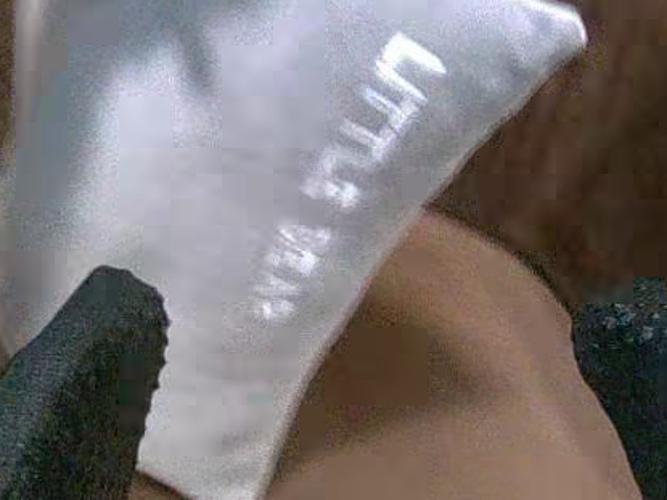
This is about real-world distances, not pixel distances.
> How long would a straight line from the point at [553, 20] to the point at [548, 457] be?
417 mm
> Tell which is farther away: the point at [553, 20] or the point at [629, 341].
the point at [553, 20]
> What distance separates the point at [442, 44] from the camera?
313 mm
